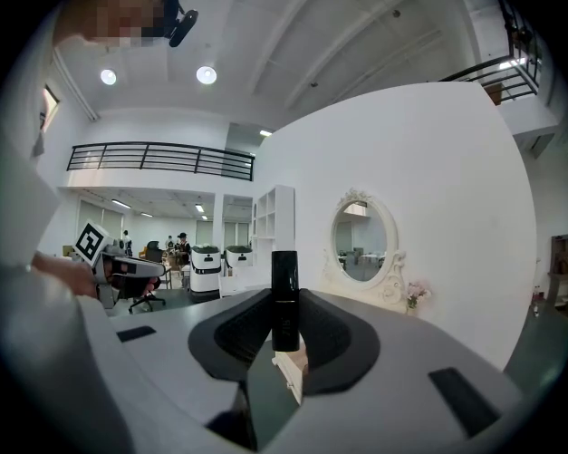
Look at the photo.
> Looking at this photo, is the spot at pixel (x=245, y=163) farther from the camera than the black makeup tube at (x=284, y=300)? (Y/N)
Y.
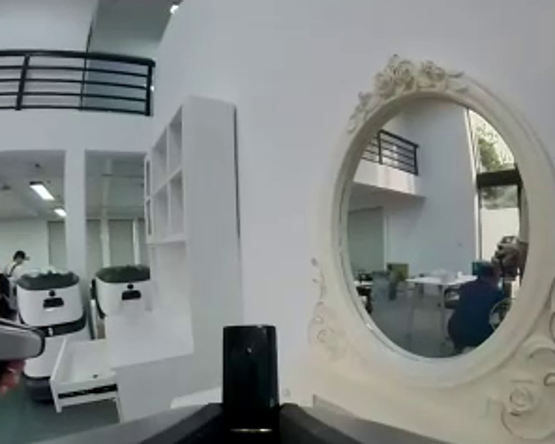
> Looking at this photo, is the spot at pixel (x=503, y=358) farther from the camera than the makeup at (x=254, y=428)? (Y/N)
Y.
